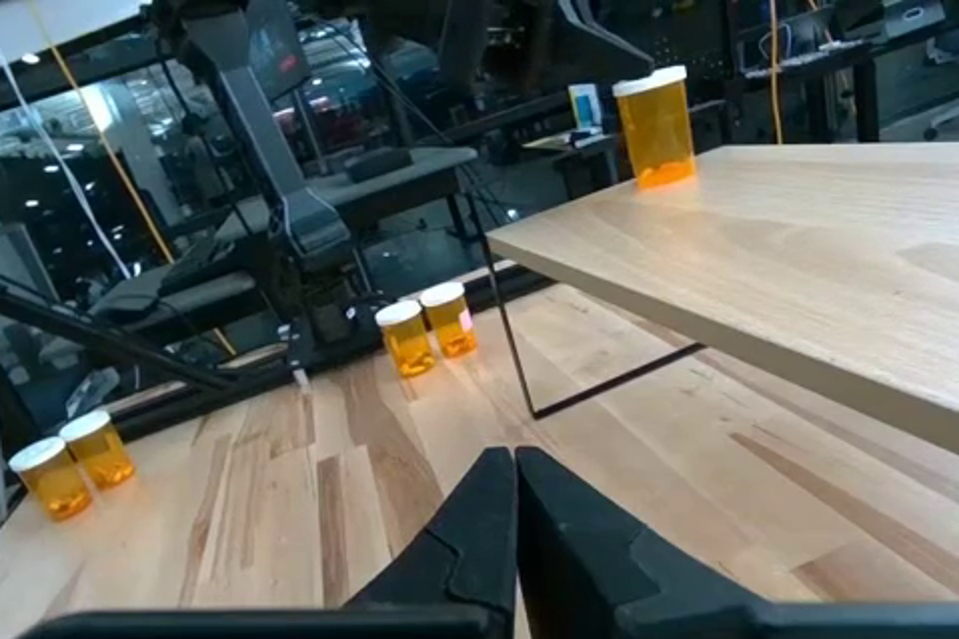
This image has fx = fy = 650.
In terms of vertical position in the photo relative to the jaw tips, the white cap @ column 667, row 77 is further up.
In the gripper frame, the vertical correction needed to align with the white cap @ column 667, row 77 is 7.9cm up.
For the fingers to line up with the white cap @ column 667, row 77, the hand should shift 11.6cm to the right.
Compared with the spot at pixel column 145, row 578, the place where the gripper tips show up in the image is higher.
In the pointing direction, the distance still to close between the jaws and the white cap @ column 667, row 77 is 33.4cm.
